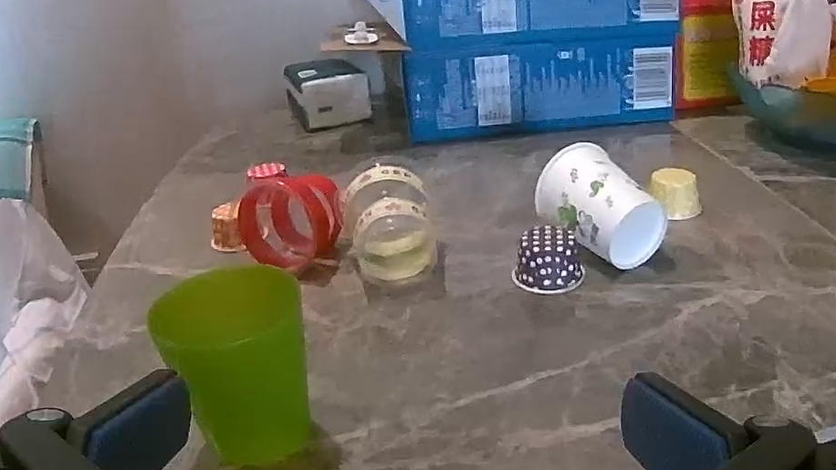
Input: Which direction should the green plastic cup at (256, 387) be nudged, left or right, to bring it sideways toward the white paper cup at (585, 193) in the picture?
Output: right
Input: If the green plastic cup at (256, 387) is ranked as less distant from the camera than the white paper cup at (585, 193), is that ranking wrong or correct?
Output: correct
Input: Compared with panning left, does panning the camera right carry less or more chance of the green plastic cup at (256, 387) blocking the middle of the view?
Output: less
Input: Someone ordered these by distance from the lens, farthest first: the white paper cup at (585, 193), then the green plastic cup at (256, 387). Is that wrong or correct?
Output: correct
